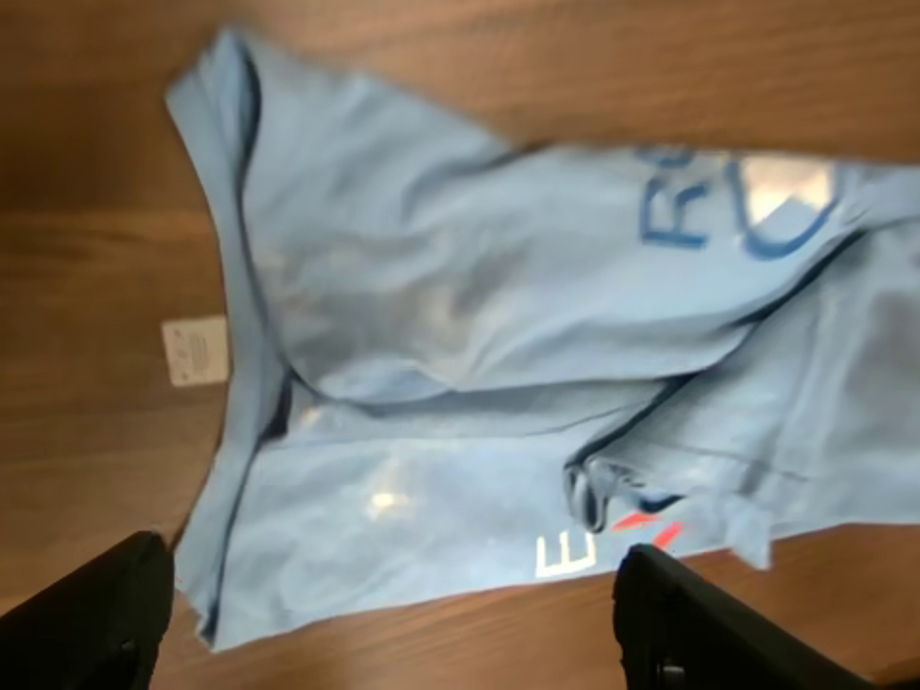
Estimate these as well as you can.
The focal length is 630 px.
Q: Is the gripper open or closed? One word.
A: Open
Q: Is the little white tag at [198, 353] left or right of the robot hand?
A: Left.
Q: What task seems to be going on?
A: The gripper seems to be folding or straightening out a light blue cloth item.
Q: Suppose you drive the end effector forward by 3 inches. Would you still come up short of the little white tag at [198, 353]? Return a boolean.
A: True
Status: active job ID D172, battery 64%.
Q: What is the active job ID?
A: D172
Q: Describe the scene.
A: A crumpled light blue piece of fabric, apparently a garment, lies on a brown wooden surface. It has some blue, white and red printed markings, and a small white tag sticks out at its left edge. Two black gripper fingers are visible at the bottom of the view.
